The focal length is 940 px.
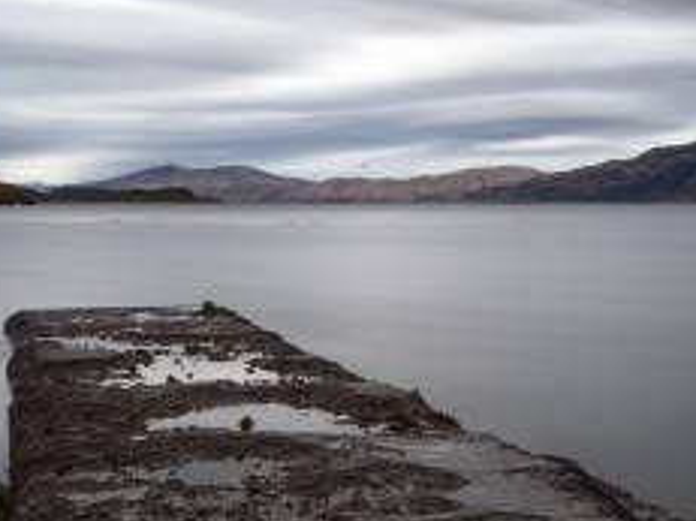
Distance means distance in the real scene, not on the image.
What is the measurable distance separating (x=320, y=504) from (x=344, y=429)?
327 centimetres

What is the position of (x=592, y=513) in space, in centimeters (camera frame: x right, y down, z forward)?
(215, 222, 807)

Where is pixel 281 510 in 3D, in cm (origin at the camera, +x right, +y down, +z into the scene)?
(-55, 215, 812)

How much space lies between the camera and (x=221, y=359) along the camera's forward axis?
17122mm

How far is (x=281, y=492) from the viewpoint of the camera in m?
8.67

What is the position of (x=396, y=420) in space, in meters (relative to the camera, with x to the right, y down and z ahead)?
(0.63, 2.02, 11.79)

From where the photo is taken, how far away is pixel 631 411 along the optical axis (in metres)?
15.4

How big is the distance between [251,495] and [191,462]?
146cm

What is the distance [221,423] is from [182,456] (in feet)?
5.97

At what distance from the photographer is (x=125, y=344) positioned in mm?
19260

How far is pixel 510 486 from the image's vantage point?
29.5 ft

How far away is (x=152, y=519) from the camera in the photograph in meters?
7.96

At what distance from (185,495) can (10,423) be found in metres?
6.38

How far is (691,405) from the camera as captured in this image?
15.7 meters

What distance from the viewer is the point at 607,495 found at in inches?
336

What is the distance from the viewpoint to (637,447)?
43.0 ft
